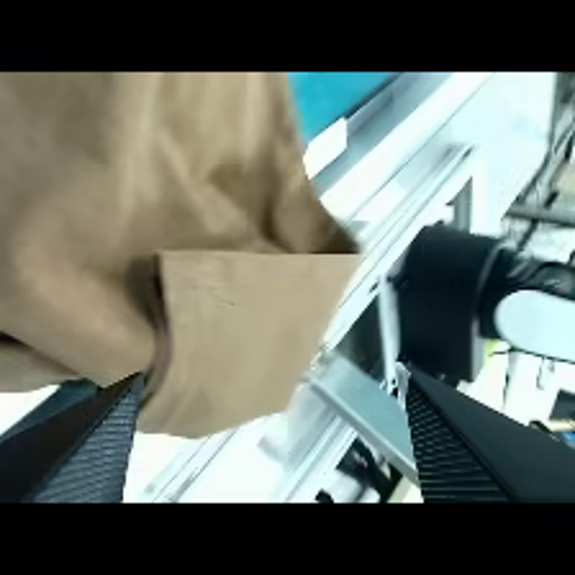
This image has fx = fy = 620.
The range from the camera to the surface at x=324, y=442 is fifty-four centimetres.
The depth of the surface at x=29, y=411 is twenty-nine centimetres.
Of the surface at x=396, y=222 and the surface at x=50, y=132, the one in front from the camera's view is the surface at x=50, y=132.
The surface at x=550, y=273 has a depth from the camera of fifty centimetres.
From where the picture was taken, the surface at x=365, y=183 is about fifty centimetres away.
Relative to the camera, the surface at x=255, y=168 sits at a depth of thirty-six centimetres.
